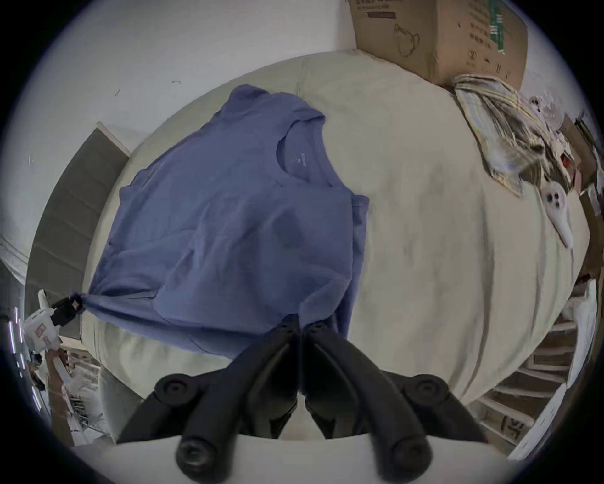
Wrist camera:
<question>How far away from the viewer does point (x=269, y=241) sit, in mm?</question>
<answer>about 185 mm</answer>
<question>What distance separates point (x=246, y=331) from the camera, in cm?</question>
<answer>about 15.8 cm</answer>
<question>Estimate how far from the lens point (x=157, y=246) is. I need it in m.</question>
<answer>about 0.223 m</answer>
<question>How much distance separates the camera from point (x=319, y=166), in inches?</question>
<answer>about 8.2 in</answer>
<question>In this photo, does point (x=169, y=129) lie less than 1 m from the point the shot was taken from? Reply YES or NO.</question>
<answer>YES</answer>
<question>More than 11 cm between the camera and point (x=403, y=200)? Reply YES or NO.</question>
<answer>YES</answer>
